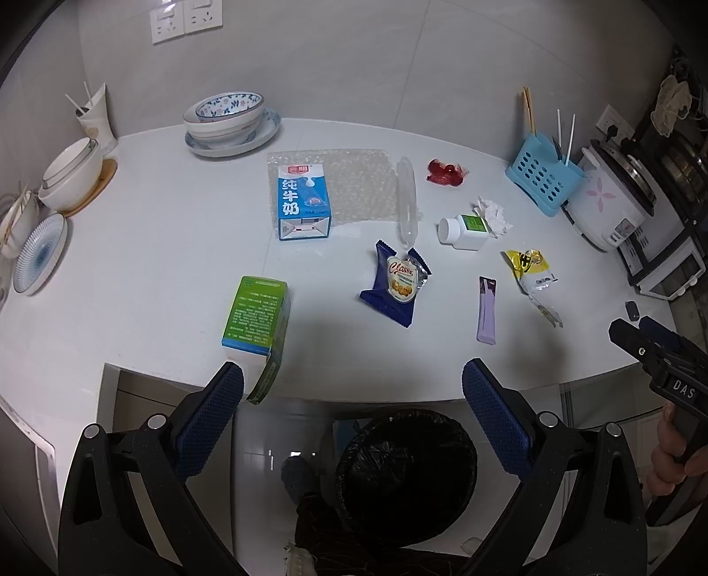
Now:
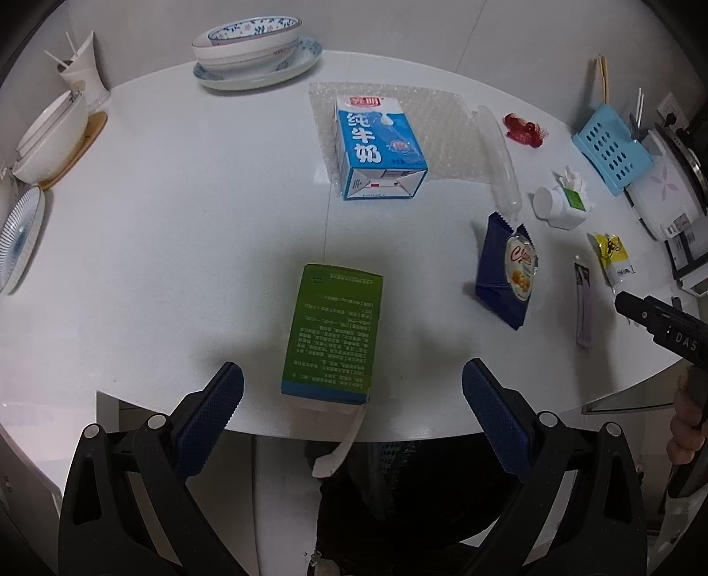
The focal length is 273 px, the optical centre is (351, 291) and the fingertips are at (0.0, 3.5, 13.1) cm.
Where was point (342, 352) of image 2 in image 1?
[257, 323]
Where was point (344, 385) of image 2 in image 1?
[256, 342]
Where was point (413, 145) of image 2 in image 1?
[324, 200]
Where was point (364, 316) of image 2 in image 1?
[272, 304]
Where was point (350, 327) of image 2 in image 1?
[263, 309]
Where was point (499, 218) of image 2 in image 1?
[383, 244]
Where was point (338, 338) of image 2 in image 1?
[256, 315]
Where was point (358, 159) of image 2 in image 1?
[283, 212]
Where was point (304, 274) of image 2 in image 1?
[241, 282]
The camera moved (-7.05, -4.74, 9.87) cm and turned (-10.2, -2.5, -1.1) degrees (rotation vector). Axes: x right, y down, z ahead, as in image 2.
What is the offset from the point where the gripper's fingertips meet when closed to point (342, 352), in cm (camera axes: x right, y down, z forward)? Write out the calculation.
Match in image 1: (257, 323)
Lens distortion: small
Corrected for the turn = (257, 323) rotated by (10.2, 2.5, 1.1) degrees = (270, 272)
Shift in y = 272 − 352 = -80 px
Pixels from centre = 272 − 291 = -19 px
Depth = (focal length × move down − pixels from centre × move ahead) / shift = (273 × (-4.74) − (-19) × 9.87) / (-80) = (-1294.02 − (-187.53)) / (-80) = -1106.49 / (-80) = 13.8 cm
Right of the camera = (x − centre x) × depth / focal length = (342 − 351) × 13.8 / 273 = -0.5 cm
Down from the camera = (y − centre y) × depth / focal length = (352 − 291) × 13.8 / 273 = 3.1 cm
Offset = (right, down, depth) − fingertips = (-0.5, 3.1, 13.8) − (0.0, 3.5, 13.1) = (-0.5, -0.4, 0.7) cm
If I closed now, would that point be between the fingertips? maybe
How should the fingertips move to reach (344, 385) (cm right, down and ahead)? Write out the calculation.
Match in image 1: (256, 342)
Lens distortion: small
Corrected for the turn = (256, 342) rotated by (10.2, 2.5, 1.1) degrees = (270, 291)
Shift in y = 291 − 385 = -94 px
Pixels from centre = 291 − 291 = 0 px
Depth = (focal length × move down − pixels from centre × move ahead) / shift = (273 × (-4.74) − 0 × 9.87) / (-94) = (-1294.02 − 0) / (-94) = -1294.02 / (-94) = 13.8 cm
Right of the camera ≈ -0.4 cm
Down from the camera ≈ 4.9 cm
Offset = (right, down, depth) − fingertips = (-0.4, 4.9, 13.8) − (0.0, 3.5, 13.1) = (-0.4, 1.4, 0.7) cm
If I closed now, would that point be between the fingertips? maybe
